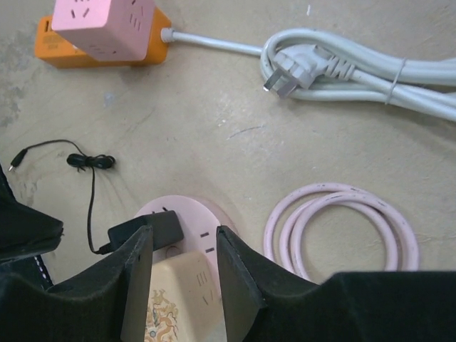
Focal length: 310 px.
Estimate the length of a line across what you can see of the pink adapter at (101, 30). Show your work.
True size ≈ 8.2 cm
Edges: (53, 30), (149, 30)
Size in pixels = 149 - 53 = 96 px
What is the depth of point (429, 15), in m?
0.224
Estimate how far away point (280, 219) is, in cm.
25.5
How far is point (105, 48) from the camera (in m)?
0.273
